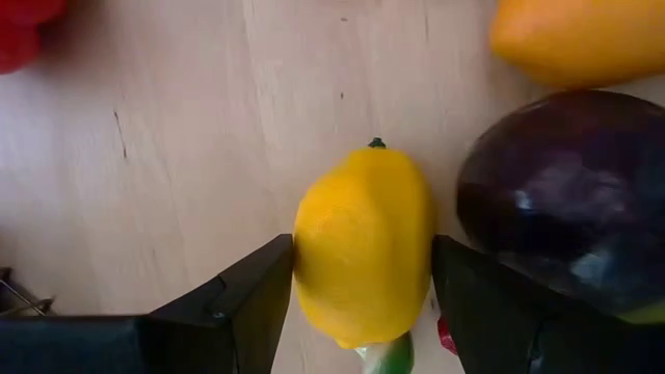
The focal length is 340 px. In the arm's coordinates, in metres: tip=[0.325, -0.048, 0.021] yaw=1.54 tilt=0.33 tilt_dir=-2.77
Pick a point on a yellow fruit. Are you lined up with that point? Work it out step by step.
Yellow fruit: pixel (363, 249)
Where the gripper would land: (366, 248)
Offset right in the image ≈ 0.000 m
Offset up in the image ≈ 0.003 m
Image right, in the arm's axes = (cos(yaw), sin(yaw)) = (cos(1.54), sin(1.54)) = (0.031, 1.000)
Image up, in the arm's axes = (-sin(yaw), cos(yaw)) = (-1.000, 0.031)
Move = offset right · image right + offset up · image up = 0.000 · (0.031, 1.000) + 0.003 · (-1.000, 0.031) = (-0.003, 0.000) m
Target = tip + move = (0.325, -0.048) + (-0.003, 0.000) = (0.322, -0.048) m
Length of the move = √((-0.003)² + 0.000²) = 0.003 m
Lined up (within 0.02 m)? 0.003 < 0.02, so yes
